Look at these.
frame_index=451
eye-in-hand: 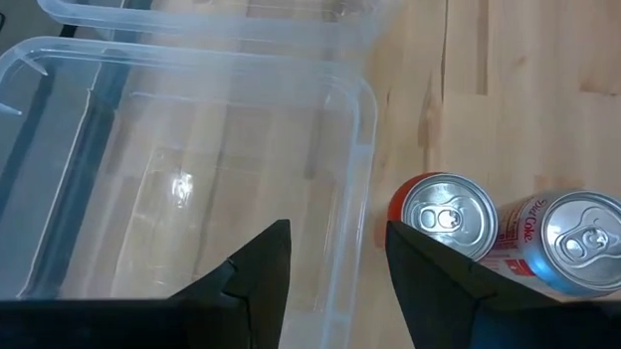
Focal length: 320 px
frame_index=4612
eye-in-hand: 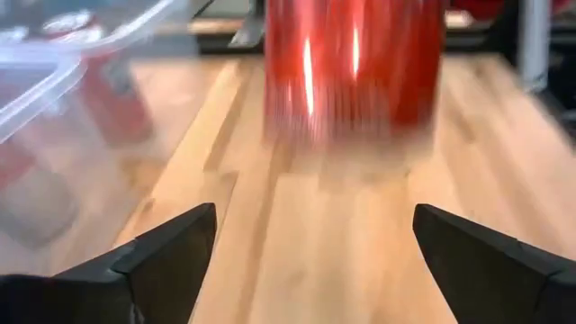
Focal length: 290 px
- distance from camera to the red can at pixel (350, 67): 9.5 cm.
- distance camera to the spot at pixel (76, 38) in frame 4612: 32.7 cm.
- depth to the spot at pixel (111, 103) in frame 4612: 24.5 cm.
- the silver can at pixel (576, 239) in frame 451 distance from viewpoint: 17.7 cm.
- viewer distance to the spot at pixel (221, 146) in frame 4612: 35.4 cm.
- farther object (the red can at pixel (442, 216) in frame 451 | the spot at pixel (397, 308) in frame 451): The spot at pixel (397, 308) in frame 451.
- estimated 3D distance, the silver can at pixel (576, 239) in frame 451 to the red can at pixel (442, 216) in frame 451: 7.3 cm.
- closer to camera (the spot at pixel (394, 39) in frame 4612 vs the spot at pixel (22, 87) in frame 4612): The spot at pixel (394, 39) in frame 4612.
